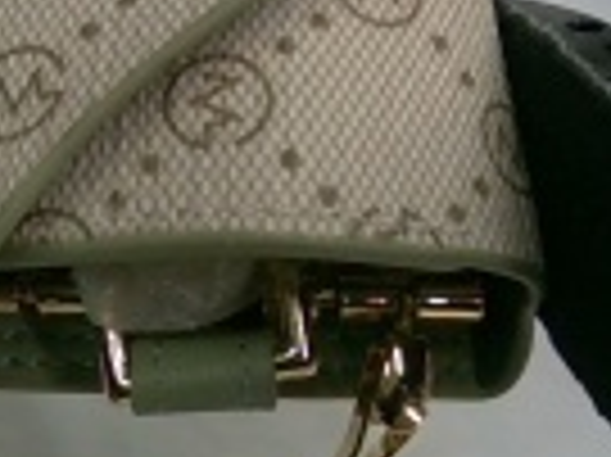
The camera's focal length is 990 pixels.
Point (310,296) is at a depth of ninety-two millimetres.
Point (572,314) appears at a camera distance of ninety-three millimetres.
Along the camera's viewing axis, point (341,47) is eighty-seven millimetres out.
From the lens, point (377,395) is about ninety-four millimetres away.
The straight-line distance between point (278,56) and point (341,47) is six millimetres.
Measured from the camera, point (332,65) is eighty-seven millimetres away.
Point (278,56) lies at roughly eighty-six millimetres from the camera.
Point (310,296) and point (572,314) sit about twenty-three millimetres from each other.
